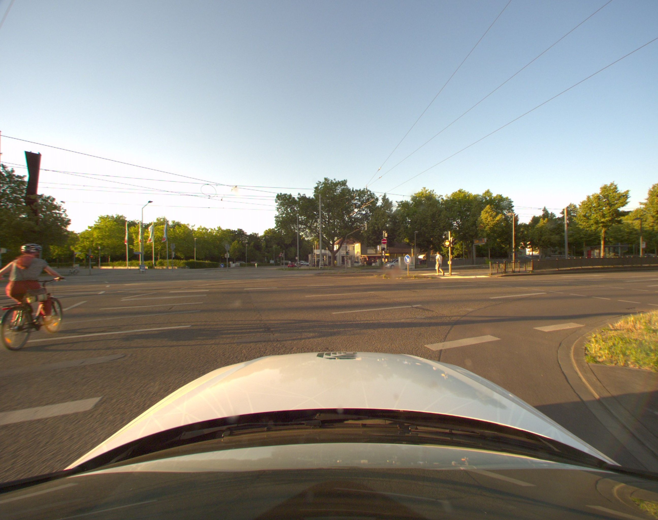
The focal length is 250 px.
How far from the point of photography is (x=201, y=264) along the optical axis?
54.2 m

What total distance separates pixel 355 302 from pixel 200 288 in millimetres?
6939

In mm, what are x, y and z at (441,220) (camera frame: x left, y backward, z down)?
(-18538, -42320, -6453)

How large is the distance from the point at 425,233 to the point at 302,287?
36.8 meters

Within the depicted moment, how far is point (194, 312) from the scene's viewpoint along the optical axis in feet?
20.3

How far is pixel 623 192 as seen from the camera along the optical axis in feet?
70.1

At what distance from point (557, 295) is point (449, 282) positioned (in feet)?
13.8

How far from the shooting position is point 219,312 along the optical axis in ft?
20.3

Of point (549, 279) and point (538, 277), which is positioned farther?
point (538, 277)

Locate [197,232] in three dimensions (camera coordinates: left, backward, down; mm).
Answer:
(42858, -77516, -8083)

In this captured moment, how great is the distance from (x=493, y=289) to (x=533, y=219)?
59.5m

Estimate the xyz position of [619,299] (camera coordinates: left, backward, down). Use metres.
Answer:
(-8.96, -7.71, 1.28)

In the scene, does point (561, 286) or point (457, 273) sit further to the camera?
point (457, 273)

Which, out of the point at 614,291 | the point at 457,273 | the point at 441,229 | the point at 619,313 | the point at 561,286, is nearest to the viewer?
the point at 619,313

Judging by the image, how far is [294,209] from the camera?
4455 cm

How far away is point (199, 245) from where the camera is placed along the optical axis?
72.8m

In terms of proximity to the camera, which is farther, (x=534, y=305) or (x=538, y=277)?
(x=538, y=277)

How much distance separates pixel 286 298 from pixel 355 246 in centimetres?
7008

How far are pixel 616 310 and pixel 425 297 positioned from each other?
15.1ft

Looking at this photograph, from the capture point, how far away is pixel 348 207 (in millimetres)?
43494

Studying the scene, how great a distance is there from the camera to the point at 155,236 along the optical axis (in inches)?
2478

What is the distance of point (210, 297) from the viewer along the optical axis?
8.35 meters

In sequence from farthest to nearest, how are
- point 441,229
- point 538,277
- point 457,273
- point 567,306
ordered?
1. point 441,229
2. point 457,273
3. point 538,277
4. point 567,306
